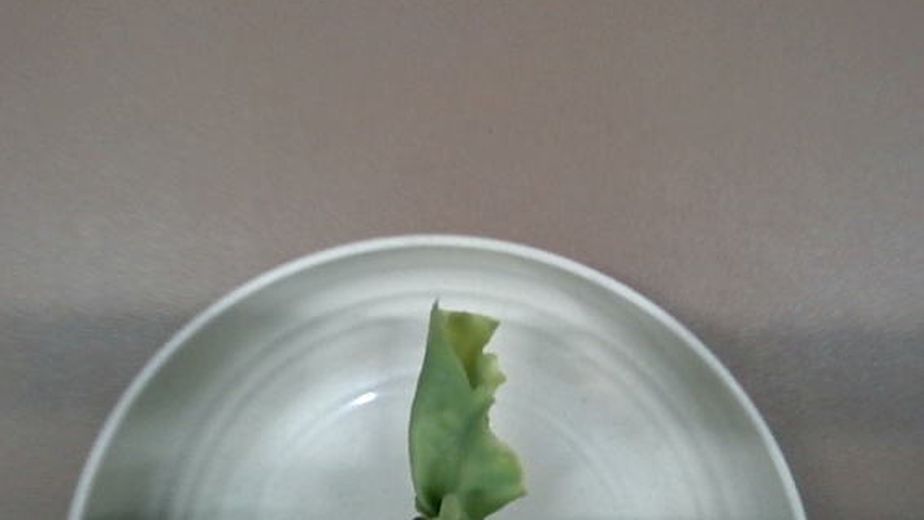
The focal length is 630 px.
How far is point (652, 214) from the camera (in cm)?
18.5
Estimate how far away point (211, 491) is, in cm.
18.1
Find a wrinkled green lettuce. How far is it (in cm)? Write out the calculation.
Location: (466, 471)
Edges: (409, 450), (512, 451)
Size in pixels = √((512 - 409)² + (451 - 450)²) = 103 px
Actual size ≈ 2.3 cm
Depth = focal length · actual size / size in pixels = 630 · 2.3 / 103 = 14.1 cm
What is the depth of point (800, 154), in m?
0.183
